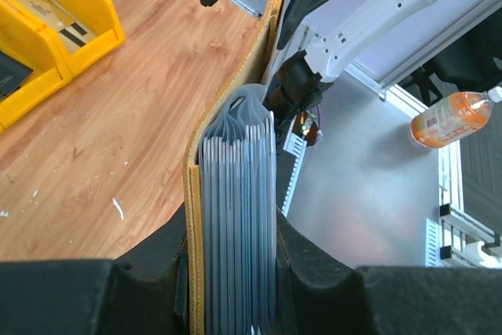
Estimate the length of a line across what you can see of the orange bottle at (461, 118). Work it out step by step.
Physical size ≈ 9.6 cm
Opposite edges: (450, 96), (468, 133)
Size in pixels = √((468 - 450)² + (133 - 96)²) = 41 px
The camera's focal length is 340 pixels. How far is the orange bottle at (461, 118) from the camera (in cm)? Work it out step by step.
Distance = focal length × physical size / size in pixels = 340 × 9.6 / 41 = 79.6 cm
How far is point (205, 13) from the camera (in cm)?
71.9
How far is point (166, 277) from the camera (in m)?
0.06
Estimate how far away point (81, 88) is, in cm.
52.6
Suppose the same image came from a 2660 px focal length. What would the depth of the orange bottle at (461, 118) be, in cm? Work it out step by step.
Distance = focal length × physical size / size in pixels = 2660 × 9.6 / 41 = 622.8 cm
